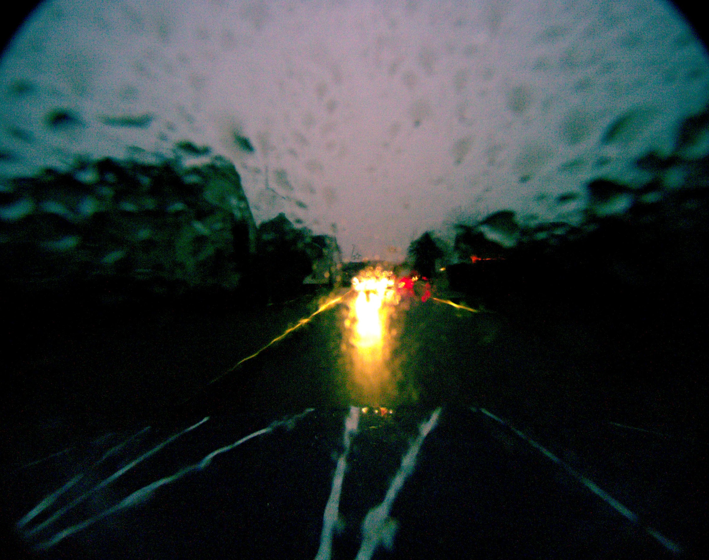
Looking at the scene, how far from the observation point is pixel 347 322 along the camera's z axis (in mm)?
10086

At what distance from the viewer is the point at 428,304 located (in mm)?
17066

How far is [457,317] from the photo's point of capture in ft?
37.1

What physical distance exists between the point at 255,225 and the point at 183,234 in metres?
7.84

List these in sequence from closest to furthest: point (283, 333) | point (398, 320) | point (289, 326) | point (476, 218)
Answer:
point (283, 333) → point (289, 326) → point (398, 320) → point (476, 218)

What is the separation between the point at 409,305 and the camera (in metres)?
16.0

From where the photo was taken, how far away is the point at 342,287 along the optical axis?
3794 cm

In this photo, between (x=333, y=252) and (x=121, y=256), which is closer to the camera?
(x=121, y=256)

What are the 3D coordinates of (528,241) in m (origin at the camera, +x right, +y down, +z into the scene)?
(25.38, -6.06, 36.73)

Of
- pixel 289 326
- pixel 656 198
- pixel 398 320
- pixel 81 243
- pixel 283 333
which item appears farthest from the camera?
pixel 81 243

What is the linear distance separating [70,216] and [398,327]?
17.6 m

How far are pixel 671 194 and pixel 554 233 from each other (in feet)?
106

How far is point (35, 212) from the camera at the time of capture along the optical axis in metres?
13.3

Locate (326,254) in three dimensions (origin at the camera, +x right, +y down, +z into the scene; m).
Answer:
(-5.49, -5.28, 47.11)

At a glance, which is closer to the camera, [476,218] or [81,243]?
[81,243]

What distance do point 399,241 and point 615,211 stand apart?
32.8 m

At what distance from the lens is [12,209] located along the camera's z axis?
1380cm

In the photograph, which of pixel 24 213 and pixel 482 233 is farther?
pixel 482 233

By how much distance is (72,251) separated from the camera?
43.2 ft

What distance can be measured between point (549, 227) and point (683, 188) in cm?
3655

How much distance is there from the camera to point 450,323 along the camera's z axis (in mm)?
9698

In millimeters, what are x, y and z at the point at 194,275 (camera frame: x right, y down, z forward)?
(-9130, -391, 14045)

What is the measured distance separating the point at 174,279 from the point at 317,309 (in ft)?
24.6
